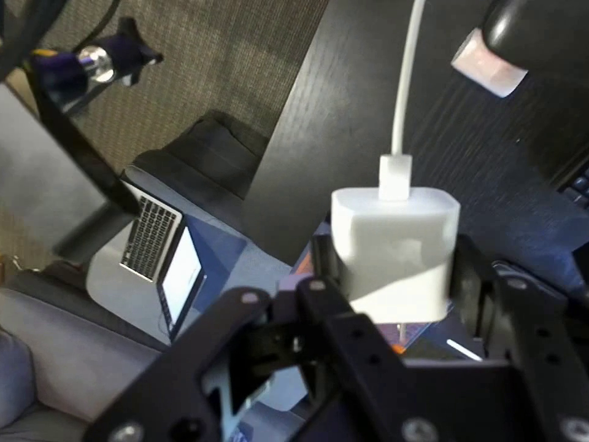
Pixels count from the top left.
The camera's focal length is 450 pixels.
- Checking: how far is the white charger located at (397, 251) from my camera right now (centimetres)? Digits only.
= 14.8
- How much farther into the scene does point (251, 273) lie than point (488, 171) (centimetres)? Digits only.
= 59.3
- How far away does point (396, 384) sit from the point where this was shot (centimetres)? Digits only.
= 7.9
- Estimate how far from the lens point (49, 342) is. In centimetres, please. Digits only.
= 163.2
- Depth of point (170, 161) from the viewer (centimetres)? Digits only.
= 125.8
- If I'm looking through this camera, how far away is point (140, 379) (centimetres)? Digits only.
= 9.1
